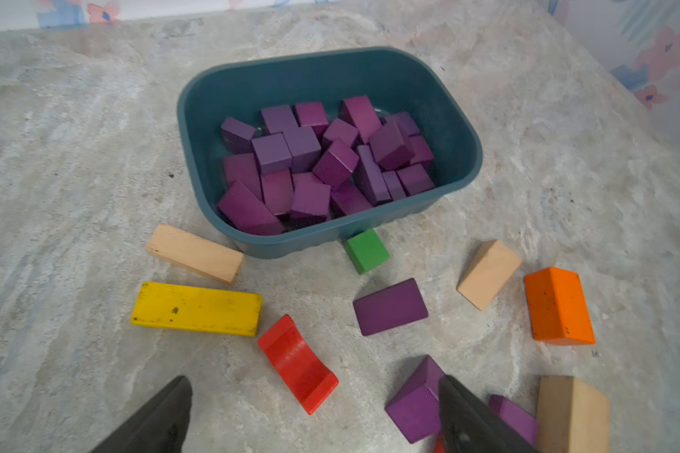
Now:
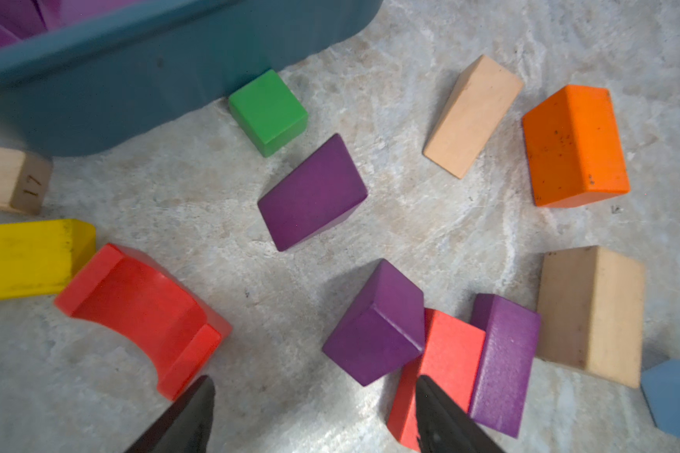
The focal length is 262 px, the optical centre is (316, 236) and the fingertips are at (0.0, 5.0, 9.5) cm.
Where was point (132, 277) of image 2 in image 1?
[290, 337]
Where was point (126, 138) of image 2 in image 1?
[288, 253]
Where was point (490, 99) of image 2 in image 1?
[501, 264]
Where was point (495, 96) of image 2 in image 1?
[504, 263]
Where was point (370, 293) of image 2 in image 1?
[422, 377]
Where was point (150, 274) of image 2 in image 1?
[297, 335]
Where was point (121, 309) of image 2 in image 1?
[281, 354]
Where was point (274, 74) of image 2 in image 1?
[372, 230]
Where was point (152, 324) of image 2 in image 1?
[294, 368]
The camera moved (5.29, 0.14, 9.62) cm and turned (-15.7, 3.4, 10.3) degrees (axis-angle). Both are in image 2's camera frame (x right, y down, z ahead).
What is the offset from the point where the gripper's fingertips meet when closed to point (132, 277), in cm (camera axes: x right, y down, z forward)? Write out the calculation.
In image 1: (290, 337)
Lens distortion: small
Without the rotation = (290, 337) rotated by (15.7, -3.4, -10.3) degrees = (288, 265)
Shift in x = 288 - 132 = 156 px
Pixels from centre = 288 - 316 = -28 px
Depth = (focal length * move right - pixels from centre * move ahead) / shift = (262 * 5.29 - (-28) * 9.62) / 156 = (1385.98 - (-269.36)) / 156 = 1655.34 / 156 = 10.6 cm
Right of the camera = (x - centre x) * depth / focal length = (132 - 316) * 10.6 / 262 = -7.4 cm
Down from the camera = (y - centre y) * depth / focal length = (277 - 236) * 10.6 / 262 = 1.7 cm
From the fingertips = (right, down, depth) - fingertips = (-7.4, 1.7, 10.6) - (0.0, 5.0, 9.5) = (-7.4, -3.3, 1.1) cm
Between the fingers? no
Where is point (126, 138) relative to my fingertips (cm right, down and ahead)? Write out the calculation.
In image 1: (288, 253)
Lens distortion: small
Without the rotation = (288, 253) rotated by (15.7, -3.4, -10.3) degrees = (269, 187)
Shift in x = 269 - 126 = 143 px
Pixels from centre = 269 - 316 = -47 px
Depth = (focal length * move right - pixels from centre * move ahead) / shift = (262 * 5.29 - (-47) * 9.62) / 143 = (1385.98 - (-452.14)) / 143 = 1838.12 / 143 = 12.9 cm
Right of the camera: about -9.4 cm
Down from the camera: about -4.6 cm
From the fingertips = (right, down, depth) - fingertips = (-9.4, -4.6, 12.9) - (0.0, 5.0, 9.5) = (-9.4, -9.6, 3.4) cm
Between the fingers? no
